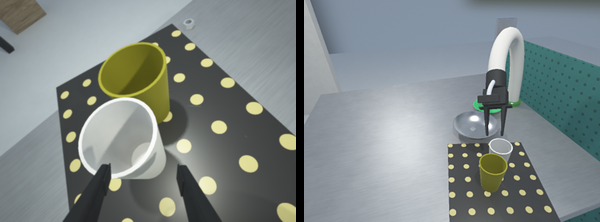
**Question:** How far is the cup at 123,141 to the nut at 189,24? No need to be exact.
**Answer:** 10 in

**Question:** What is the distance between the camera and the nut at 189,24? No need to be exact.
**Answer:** 12 in

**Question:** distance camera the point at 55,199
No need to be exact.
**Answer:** 9 in

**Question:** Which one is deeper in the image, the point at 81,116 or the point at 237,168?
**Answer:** the point at 81,116

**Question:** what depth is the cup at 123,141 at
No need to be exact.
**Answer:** 8 in

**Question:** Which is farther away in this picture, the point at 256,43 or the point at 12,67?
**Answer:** the point at 12,67

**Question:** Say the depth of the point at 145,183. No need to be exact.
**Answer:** 8 in

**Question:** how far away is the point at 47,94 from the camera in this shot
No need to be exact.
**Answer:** 59 in

